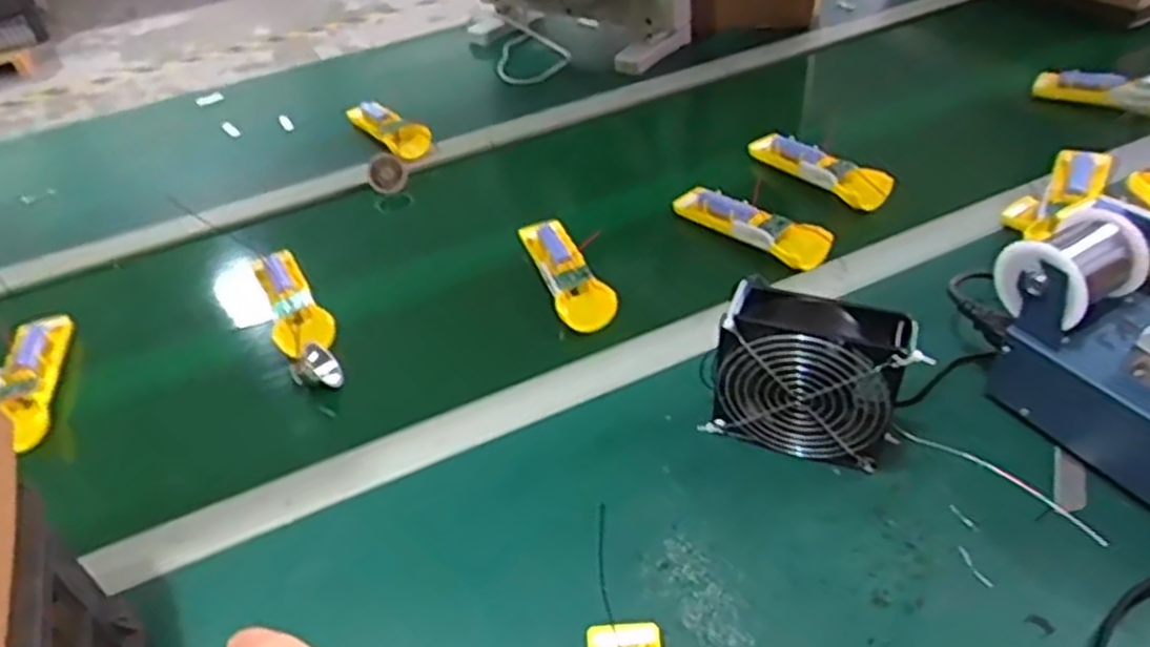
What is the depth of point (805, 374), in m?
0.539
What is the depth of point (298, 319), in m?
0.731
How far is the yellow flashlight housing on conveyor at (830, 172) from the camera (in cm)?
86.3
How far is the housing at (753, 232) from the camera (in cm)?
79.5
